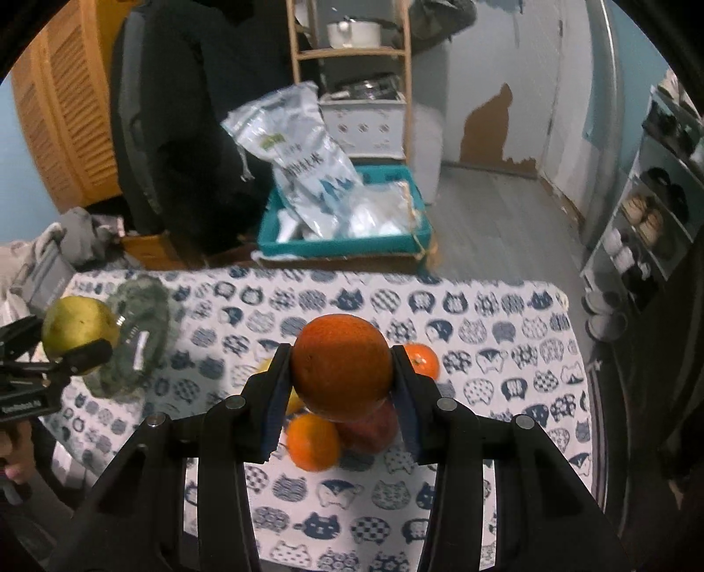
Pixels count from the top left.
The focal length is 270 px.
- Depth to pixel [273, 56], please. Use centimetres.
= 51.1
- Is the camera closer to pixel [443, 210] than to pixel [407, 478]? Return a boolean.
= false
- Pixel [327, 373] vs pixel [429, 434]: is the first one farther from the camera? Return a boolean.
= true
- which is nearer, pixel [434, 452] or pixel [428, 78]
= pixel [434, 452]
- Pixel [327, 373] and pixel [434, 452]: distance, in centimetres?
= 4.9
- How much distance lies between pixel [428, 78] and pixel [407, 478], point to point, in centimetres?
= 109.6
